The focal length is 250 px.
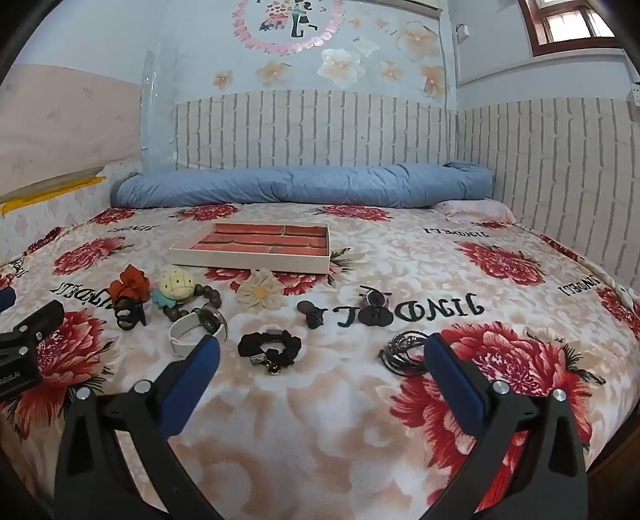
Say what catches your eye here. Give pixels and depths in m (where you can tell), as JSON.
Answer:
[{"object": "dark clip", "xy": [374, 301], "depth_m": 0.345}, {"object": "black scrunchie", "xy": [270, 348]}, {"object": "small brown clip", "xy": [310, 312], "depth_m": 0.306}]

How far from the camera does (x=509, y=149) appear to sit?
2.836 ft

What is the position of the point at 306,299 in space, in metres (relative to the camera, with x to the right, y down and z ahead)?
(-0.023, 0.057, 0.379)

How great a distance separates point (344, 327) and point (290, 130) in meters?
1.33

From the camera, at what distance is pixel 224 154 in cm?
132.7

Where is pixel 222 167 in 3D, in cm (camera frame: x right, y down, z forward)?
(-61.0, -59.1, 135.9)

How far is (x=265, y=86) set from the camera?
1170mm

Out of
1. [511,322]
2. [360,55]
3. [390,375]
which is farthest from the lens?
[360,55]

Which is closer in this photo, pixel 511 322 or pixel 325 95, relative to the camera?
pixel 511 322

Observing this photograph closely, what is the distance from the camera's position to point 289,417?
0.17m

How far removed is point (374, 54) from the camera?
1.10 meters

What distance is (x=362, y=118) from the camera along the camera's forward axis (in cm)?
129.0

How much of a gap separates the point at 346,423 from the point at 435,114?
171.4cm

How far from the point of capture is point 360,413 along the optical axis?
182 mm

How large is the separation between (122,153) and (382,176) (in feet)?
4.79

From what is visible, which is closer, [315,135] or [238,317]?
[238,317]

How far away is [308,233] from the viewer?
26.09 inches

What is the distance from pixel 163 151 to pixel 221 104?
1.605 feet
